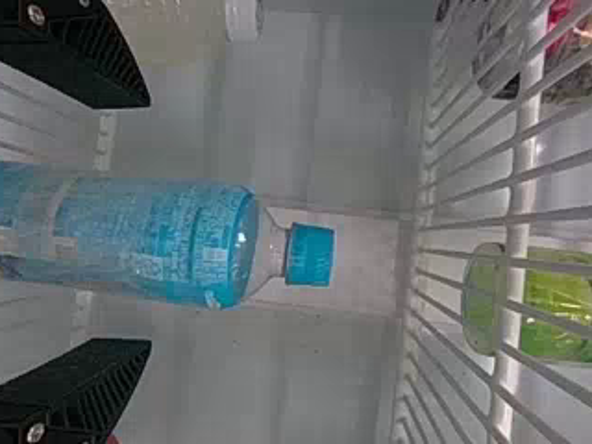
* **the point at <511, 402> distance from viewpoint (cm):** 15
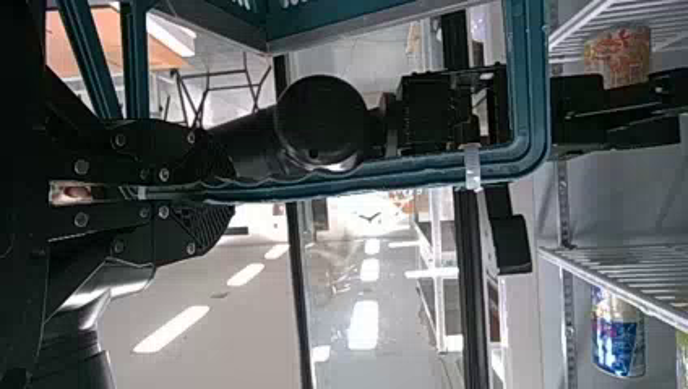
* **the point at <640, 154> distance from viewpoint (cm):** 73
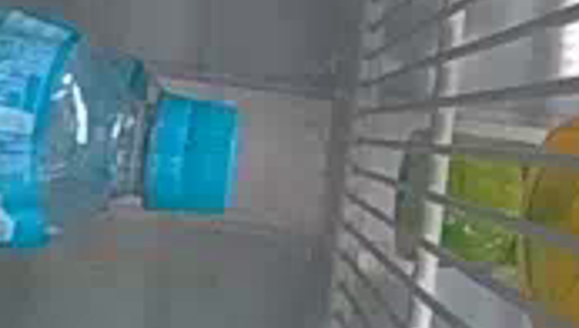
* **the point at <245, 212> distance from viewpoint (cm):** 47
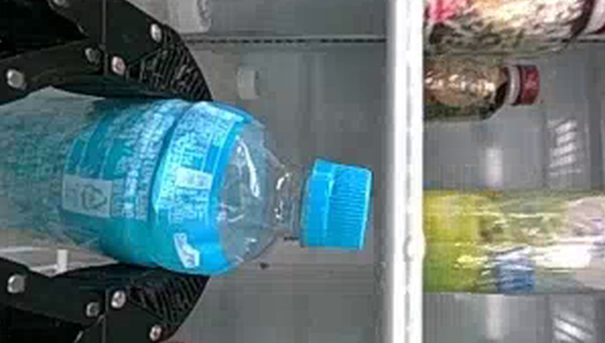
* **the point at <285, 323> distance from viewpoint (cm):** 54
